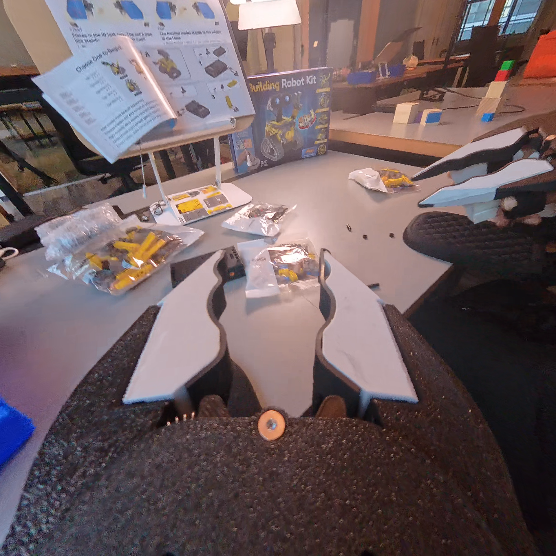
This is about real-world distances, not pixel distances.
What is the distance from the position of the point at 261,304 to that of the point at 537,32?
20.818ft

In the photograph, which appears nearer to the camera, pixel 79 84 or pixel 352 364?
pixel 352 364

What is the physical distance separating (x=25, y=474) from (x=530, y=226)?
59.9 cm

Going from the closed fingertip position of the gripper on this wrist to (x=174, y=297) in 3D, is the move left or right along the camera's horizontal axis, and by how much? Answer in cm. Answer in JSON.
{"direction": "left", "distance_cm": 4.3}

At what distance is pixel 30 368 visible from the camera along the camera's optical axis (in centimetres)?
27.3

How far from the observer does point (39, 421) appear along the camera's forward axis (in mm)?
229

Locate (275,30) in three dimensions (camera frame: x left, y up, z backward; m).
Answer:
(0.007, 0.753, -0.711)

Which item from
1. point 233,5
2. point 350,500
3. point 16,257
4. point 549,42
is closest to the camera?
point 350,500

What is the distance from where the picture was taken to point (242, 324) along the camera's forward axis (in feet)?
0.976

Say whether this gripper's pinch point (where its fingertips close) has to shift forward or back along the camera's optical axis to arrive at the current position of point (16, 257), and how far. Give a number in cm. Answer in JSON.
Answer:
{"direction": "forward", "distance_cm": 31.0}

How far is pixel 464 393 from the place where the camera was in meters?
0.064

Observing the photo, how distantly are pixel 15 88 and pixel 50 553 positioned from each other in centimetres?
203.6

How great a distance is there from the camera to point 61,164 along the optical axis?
11.764 feet

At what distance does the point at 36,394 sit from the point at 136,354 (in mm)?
296

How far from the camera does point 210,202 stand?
1.839ft

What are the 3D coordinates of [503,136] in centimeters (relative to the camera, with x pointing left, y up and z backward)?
(-24.0, 15.1, -24.9)

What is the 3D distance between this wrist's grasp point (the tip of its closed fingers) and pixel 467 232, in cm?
37.6

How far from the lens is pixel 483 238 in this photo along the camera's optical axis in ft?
1.166

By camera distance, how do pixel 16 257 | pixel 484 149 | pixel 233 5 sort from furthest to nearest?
pixel 233 5 > pixel 16 257 > pixel 484 149

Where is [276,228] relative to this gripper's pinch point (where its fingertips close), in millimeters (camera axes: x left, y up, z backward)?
(2, 80, -298)

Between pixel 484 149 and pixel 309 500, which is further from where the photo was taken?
pixel 484 149

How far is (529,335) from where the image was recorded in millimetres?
668

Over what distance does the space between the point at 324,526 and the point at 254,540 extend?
0.039ft

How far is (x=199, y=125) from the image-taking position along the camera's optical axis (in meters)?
0.445

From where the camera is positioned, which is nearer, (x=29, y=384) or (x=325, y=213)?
(x=29, y=384)

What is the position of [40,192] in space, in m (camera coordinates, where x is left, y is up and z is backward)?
(2.930, 1.057, -2.873)

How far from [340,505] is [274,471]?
0.50 inches
